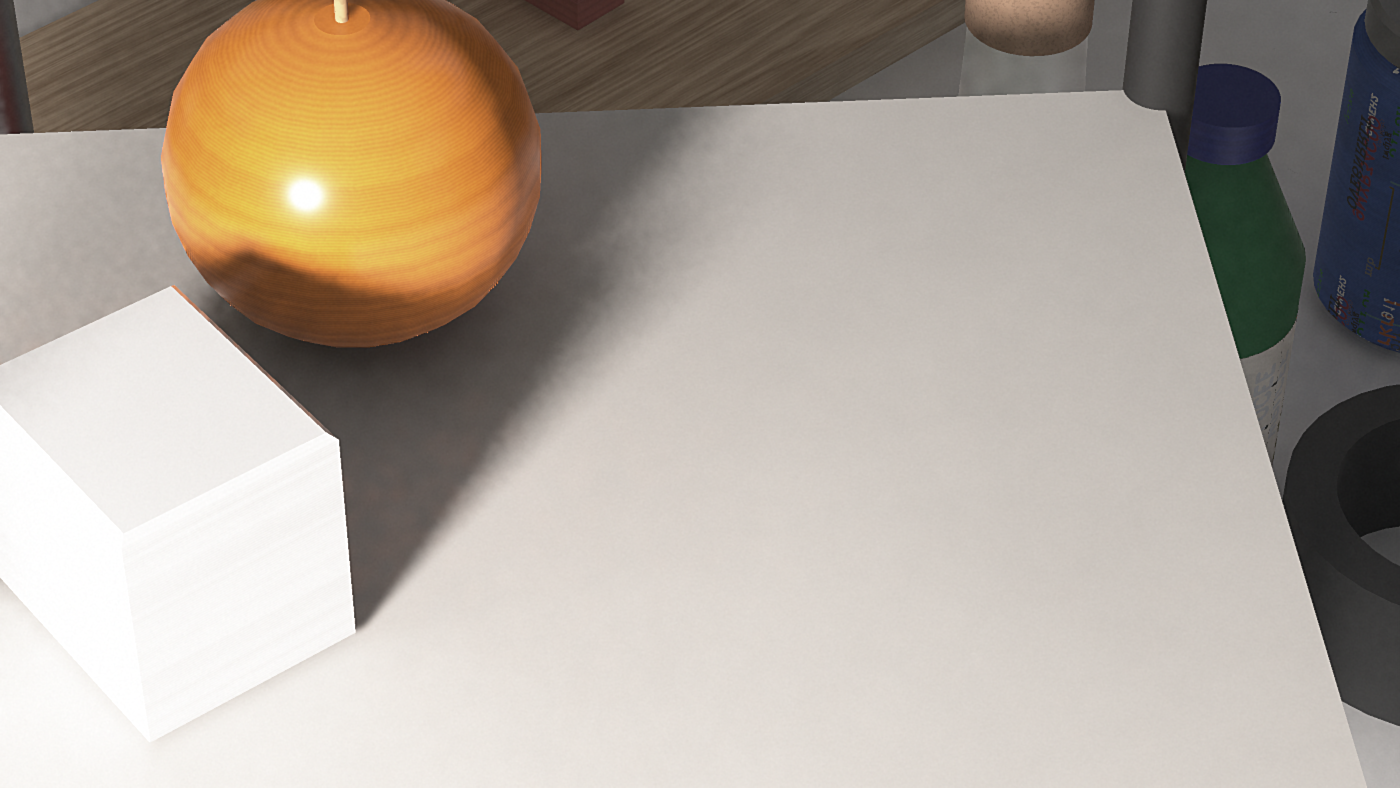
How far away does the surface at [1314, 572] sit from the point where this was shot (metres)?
about 0.996 m
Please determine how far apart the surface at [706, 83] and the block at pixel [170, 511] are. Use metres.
about 0.696 m
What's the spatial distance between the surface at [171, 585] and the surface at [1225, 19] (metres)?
about 0.804 m
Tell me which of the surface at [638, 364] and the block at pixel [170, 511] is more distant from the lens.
the surface at [638, 364]
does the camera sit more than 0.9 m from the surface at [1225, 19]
yes
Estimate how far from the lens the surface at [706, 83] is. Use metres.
about 1.216 m
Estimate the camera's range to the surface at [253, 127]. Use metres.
about 0.600 m
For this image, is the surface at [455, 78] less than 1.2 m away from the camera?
yes
